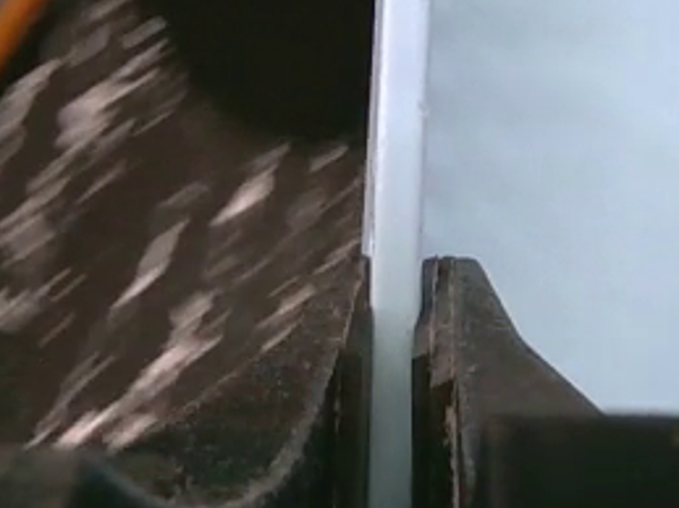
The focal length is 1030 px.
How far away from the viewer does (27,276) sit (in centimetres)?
64.0

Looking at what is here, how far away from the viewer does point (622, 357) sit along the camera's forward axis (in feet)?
0.664

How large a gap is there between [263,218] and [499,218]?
40.5 cm

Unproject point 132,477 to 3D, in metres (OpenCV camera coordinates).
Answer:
(-0.008, 0.008, 0.042)

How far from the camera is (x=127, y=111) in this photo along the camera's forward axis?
64.3 cm

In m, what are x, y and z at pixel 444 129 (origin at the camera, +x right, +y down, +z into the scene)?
(0.020, -0.024, 0.195)

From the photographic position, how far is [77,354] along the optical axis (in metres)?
0.616

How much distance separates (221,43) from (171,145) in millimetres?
150

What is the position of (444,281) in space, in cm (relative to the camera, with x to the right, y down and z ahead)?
(1.3, 0.3, 12.7)

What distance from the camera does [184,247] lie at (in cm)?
60.8

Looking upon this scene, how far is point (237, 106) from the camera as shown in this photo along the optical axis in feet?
1.901

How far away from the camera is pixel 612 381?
0.667 feet

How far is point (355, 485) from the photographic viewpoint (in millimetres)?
101

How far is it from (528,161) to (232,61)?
33.2 cm

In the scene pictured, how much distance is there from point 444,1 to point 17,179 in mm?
515

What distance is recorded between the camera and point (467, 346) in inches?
4.07
